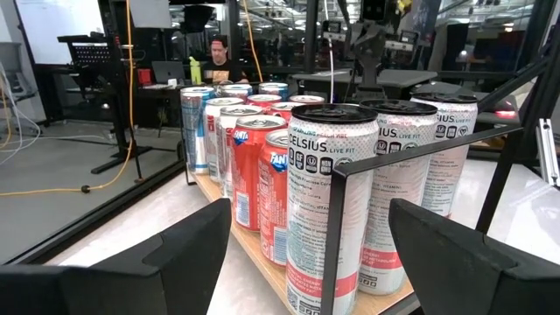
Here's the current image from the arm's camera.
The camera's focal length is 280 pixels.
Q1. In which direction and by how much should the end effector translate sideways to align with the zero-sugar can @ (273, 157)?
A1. My estimate is 1.8 cm to the left.

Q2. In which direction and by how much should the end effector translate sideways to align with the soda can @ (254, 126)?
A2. My estimate is 3.9 cm to the left.

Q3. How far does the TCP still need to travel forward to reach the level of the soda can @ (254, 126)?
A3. I'd say 18.0 cm.

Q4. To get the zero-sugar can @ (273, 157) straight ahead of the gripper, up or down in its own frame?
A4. Move the gripper down.

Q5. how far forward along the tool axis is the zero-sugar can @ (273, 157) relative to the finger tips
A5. Close to 12.0 cm.

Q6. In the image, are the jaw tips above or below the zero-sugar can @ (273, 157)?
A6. In the image, the jaw tips are below the zero-sugar can @ (273, 157).

